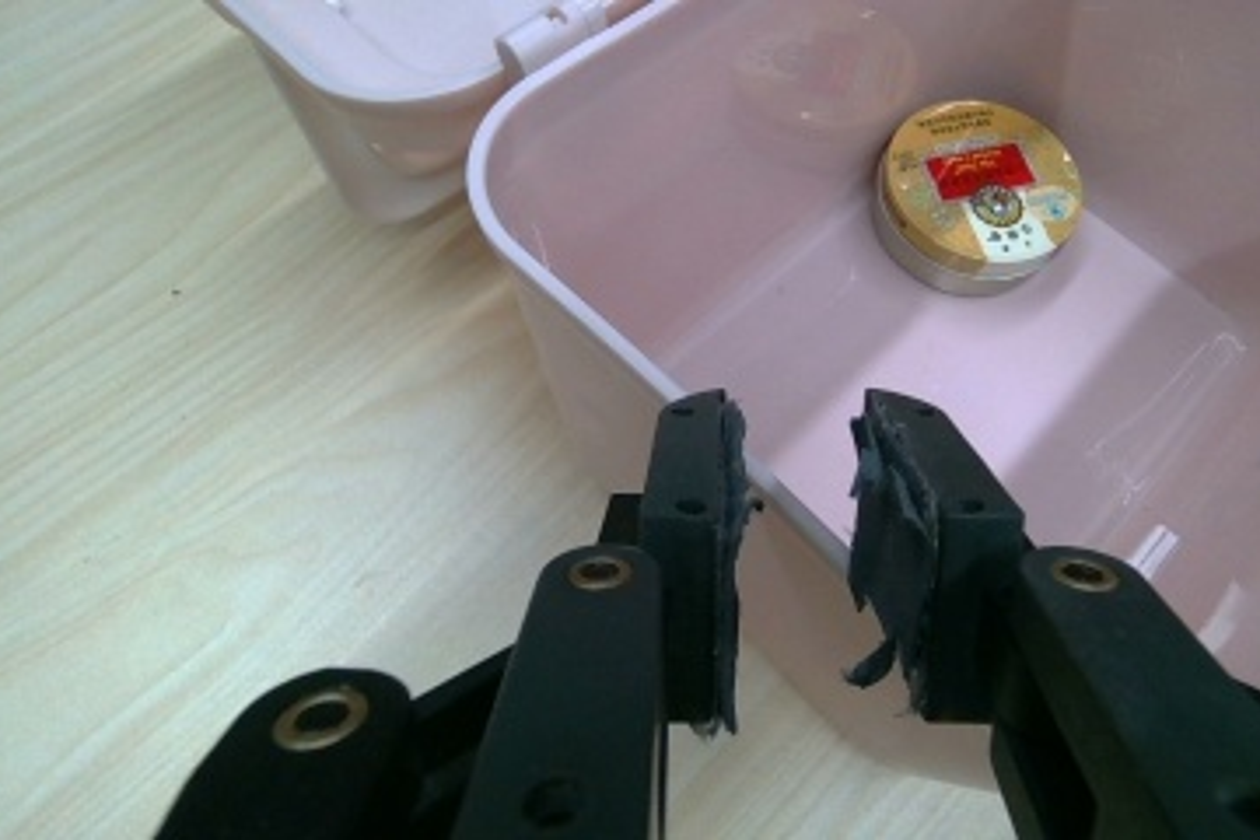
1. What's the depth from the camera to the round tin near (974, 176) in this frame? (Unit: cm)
Approximately 26.1 cm.
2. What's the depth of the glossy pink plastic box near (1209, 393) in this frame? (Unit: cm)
Approximately 26.2 cm.
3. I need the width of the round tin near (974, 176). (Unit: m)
My estimate is 0.069 m.
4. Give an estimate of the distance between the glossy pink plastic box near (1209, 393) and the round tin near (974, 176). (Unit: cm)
roughly 11.1 cm
